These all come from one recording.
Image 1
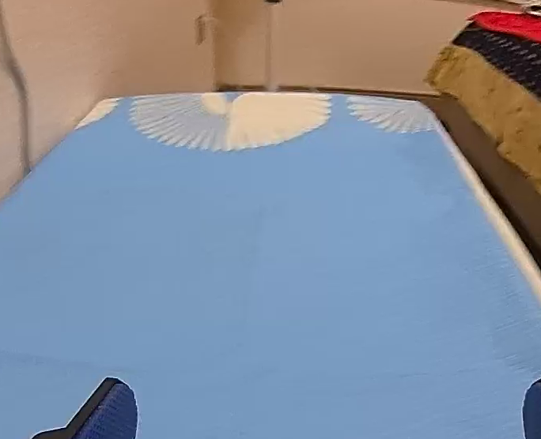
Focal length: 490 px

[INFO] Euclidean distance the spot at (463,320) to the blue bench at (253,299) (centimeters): 13.6
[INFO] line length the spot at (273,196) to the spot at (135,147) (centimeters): 20.1
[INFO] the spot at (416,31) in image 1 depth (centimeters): 159.4
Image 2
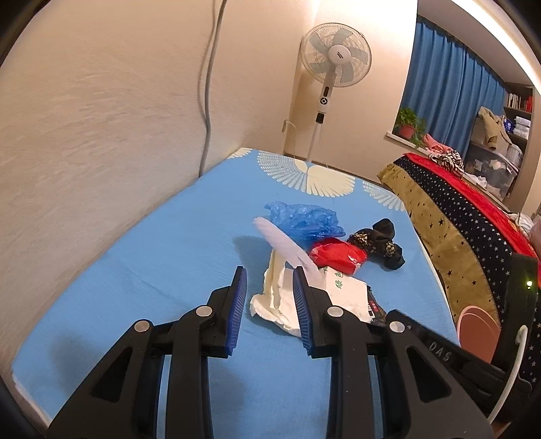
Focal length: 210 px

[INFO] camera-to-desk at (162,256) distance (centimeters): 21.3
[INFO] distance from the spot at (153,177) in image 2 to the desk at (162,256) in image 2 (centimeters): 12.2
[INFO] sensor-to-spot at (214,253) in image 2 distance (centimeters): 23.9
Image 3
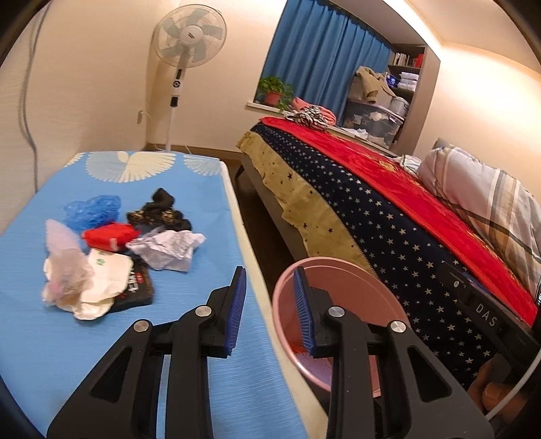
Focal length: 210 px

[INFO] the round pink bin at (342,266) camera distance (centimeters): 36.4
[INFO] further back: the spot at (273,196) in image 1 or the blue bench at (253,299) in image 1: spot at (273,196) in image 1
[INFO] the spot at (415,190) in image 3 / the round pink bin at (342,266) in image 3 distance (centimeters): 34.4
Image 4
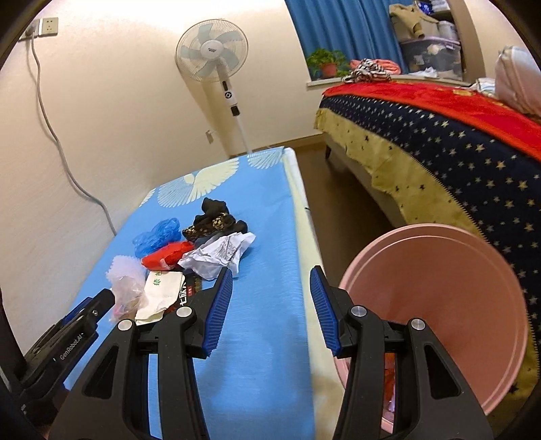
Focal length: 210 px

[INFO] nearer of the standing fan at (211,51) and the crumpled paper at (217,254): crumpled paper
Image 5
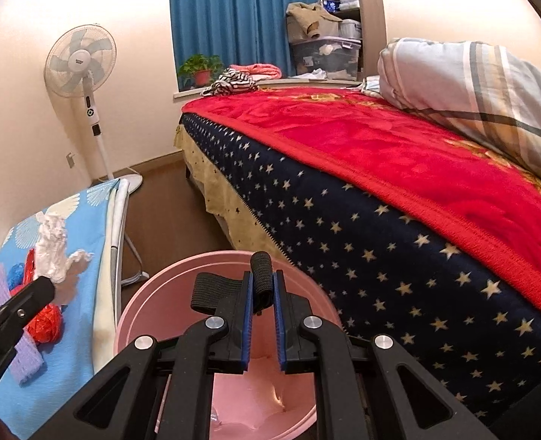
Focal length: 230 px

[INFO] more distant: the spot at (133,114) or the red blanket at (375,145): spot at (133,114)
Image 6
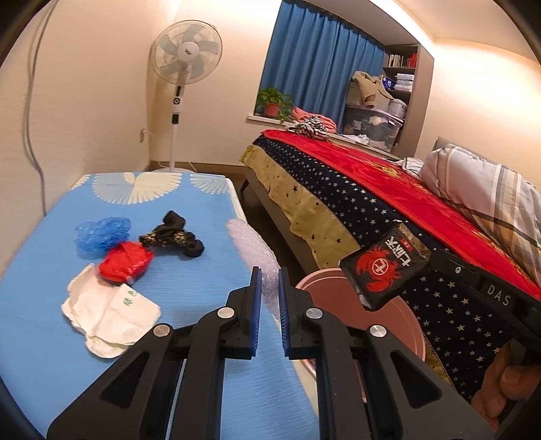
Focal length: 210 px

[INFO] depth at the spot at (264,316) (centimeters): 22.2
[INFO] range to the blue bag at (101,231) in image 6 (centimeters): 24.7
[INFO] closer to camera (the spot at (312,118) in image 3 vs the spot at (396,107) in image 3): spot at (312,118) in image 3
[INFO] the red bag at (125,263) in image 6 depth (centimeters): 22.0
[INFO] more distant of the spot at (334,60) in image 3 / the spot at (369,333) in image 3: spot at (334,60) in image 3
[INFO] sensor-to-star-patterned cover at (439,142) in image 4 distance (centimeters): 22.5
